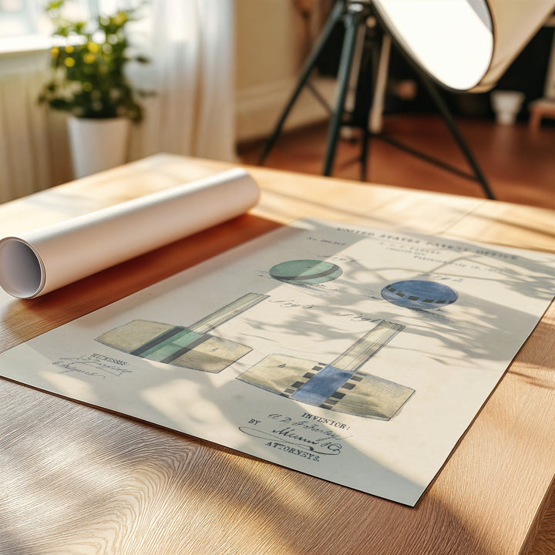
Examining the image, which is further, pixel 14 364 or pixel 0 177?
pixel 0 177

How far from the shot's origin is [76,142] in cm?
255

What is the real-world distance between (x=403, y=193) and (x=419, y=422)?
0.75m

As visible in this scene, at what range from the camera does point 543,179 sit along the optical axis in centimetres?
330

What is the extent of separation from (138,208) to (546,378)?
54cm

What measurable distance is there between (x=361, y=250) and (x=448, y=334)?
0.27 m

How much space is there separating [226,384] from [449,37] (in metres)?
0.47

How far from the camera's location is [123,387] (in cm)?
61

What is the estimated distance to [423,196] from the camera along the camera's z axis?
1232 mm

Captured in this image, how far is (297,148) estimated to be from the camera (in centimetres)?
382

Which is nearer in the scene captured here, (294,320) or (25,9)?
(294,320)

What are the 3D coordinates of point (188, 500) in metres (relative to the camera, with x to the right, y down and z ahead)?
(-0.06, 0.15, 0.49)

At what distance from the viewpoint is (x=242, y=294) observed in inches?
32.0

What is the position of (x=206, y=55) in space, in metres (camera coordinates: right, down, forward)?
(-0.30, -0.94, 3.03)

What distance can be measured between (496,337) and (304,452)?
0.28 meters

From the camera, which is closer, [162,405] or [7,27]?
[162,405]

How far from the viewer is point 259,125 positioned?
3.93 meters

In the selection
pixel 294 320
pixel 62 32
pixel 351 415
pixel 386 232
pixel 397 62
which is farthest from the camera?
pixel 397 62

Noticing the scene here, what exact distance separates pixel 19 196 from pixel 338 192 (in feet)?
5.49

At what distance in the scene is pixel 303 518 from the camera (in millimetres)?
469

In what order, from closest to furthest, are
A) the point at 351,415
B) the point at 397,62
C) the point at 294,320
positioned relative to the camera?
the point at 351,415
the point at 294,320
the point at 397,62

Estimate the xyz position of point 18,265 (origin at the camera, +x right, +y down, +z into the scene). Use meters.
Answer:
(-0.30, -0.01, 0.83)

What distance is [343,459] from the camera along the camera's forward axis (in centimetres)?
52
